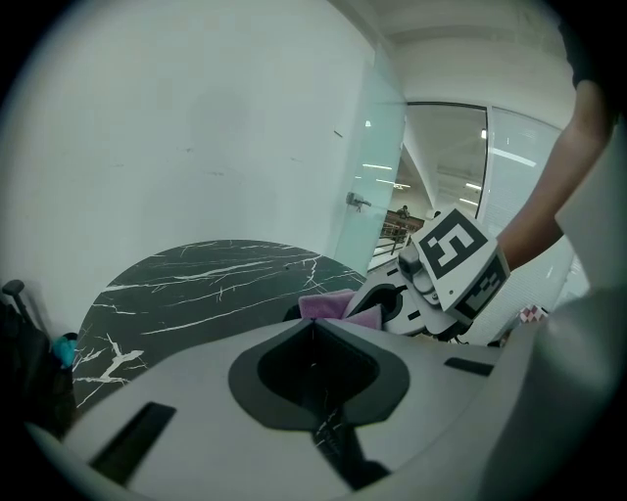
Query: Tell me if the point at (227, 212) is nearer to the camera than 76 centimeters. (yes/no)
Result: yes
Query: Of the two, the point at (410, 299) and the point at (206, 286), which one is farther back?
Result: the point at (206, 286)
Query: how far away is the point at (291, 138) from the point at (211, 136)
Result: approx. 37.9 centimeters
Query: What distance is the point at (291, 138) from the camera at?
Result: approx. 64.1 centimeters
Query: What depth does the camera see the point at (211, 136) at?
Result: approx. 42.6 centimeters
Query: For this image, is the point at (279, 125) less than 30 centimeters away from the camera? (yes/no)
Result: no
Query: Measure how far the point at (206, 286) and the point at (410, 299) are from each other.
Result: approx. 41.3 centimeters
